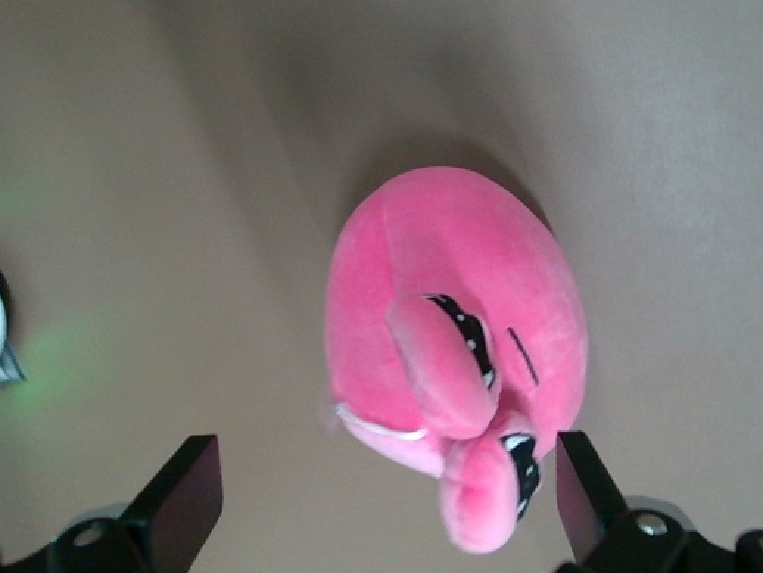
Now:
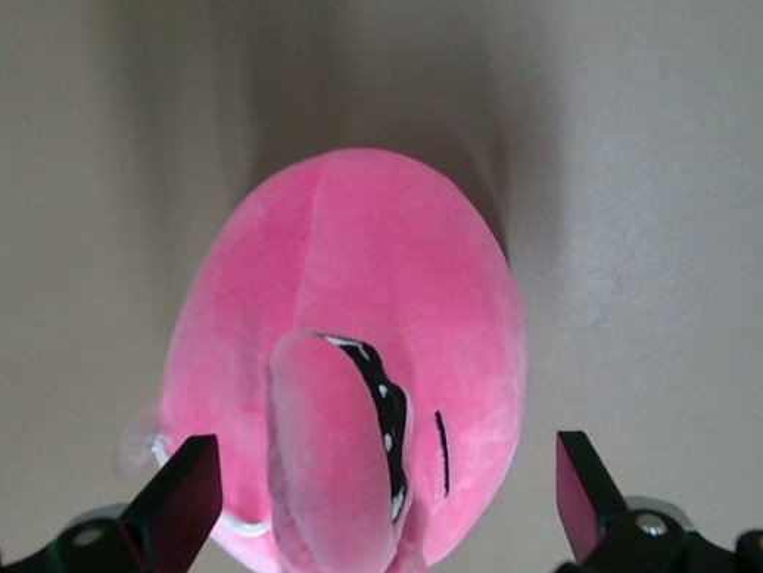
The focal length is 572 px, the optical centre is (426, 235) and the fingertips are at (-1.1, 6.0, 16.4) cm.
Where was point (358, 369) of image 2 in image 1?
[440, 307]
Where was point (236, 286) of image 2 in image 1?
[353, 291]
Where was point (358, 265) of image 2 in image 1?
[425, 250]
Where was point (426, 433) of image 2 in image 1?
[505, 343]
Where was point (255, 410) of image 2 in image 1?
[392, 361]
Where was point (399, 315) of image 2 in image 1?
[462, 273]
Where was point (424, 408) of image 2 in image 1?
[499, 328]
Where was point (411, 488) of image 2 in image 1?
[502, 376]
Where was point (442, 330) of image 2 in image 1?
[494, 274]
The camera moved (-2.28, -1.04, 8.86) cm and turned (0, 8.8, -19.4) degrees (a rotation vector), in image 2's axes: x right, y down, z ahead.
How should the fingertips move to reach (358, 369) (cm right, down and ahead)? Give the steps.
Same point in image 1: (440, 307)
Lens distortion: small
With the camera's turn undone = (440, 307) rotated by (0, -8.8, 19.4) degrees = (328, 294)
Shift in y = 294 − 369 = -75 px
Pixels from centre = 294 − 235 = 59 px
Depth = (focal length × move down − pixels from centre × move ahead) ÷ shift = (572 × (-1.04) − 59 × 8.86) ÷ (-75) = (-594.88 − 522.74) ÷ (-75) = -1117.62 ÷ (-75) = 14.9 cm
Right of the camera = (x − centre x) × depth ÷ focal length = (358 − 426) × 14.9 ÷ 572 = -1.8 cm
Down from the camera = (y − centre y) × depth ÷ focal length = (369 − 235) × 14.9 ÷ 572 = 3.5 cm
Offset = (right, down, depth) − fingertips = (-1.8, 3.5, 14.9) − (-1.1, 6.0, 16.4) = (-0.7, -2.5, -1.5) cm
Between the fingers? no
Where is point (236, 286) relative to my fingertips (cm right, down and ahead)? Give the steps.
Same point in image 1: (353, 291)
Lens distortion: small
With the camera's turn undone = (353, 291) rotated by (0, -8.8, 19.4) degrees = (248, 249)
Shift in y = 249 − 286 = -37 px
Pixels from centre = 249 − 235 = 14 px
Depth = (focal length × move down − pixels from centre × move ahead) ÷ shift = (572 × (-1.04) − 14 × 8.86) ÷ (-37) = (-594.88 − 124.04) ÷ (-37) = -718.92 ÷ (-37) = 19.4 cm
Right of the camera = (x − centre x) × depth ÷ focal length = (236 − 426) × 19.4 ÷ 572 = -6.4 cm
Down from the camera = (y − centre y) × depth ÷ focal length = (286 − 235) × 19.4 ÷ 572 = 1.7 cm
Offset = (right, down, depth) − fingertips = (-6.4, 1.7, 19.4) − (-1.1, 6.0, 16.4) = (-5.3, -4.3, 3.0) cm
Between the fingers? no
